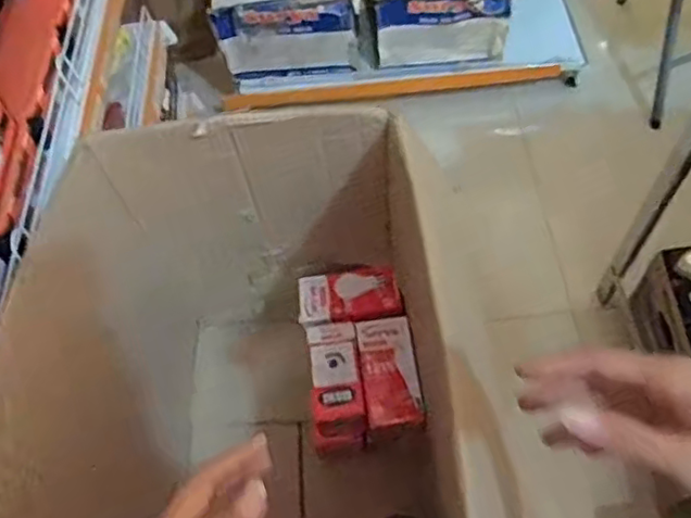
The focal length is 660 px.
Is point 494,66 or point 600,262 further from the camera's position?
point 494,66

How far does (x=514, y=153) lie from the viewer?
1779mm

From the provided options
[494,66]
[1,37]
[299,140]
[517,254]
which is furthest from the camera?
[517,254]

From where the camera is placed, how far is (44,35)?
0.771m

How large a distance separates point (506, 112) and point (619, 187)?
38.2 centimetres

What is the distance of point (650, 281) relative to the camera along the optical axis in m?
1.237

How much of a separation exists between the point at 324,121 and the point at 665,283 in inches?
32.02

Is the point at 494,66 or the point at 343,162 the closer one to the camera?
the point at 343,162

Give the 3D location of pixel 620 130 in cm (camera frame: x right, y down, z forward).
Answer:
(78.2, -36.4, 181.4)

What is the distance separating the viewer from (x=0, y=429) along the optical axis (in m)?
0.529

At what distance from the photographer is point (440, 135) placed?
6.108 ft

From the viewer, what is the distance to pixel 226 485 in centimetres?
34.4

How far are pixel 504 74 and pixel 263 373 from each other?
1179 mm

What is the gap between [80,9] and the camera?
2.803ft

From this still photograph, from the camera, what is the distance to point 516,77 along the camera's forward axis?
70.41 inches

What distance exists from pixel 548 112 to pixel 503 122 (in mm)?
136

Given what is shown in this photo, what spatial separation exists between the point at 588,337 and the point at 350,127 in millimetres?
1047

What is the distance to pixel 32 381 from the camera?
56.9cm

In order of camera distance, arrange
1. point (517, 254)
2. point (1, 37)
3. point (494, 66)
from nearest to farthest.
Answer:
point (1, 37) < point (494, 66) < point (517, 254)

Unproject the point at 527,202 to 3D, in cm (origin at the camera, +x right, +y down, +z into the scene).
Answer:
(49.8, -15.6, 177.3)

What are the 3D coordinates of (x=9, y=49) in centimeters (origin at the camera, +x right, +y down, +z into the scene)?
(-38.0, -23.9, 74.9)

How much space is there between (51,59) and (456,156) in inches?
51.69

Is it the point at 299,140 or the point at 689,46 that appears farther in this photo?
the point at 689,46
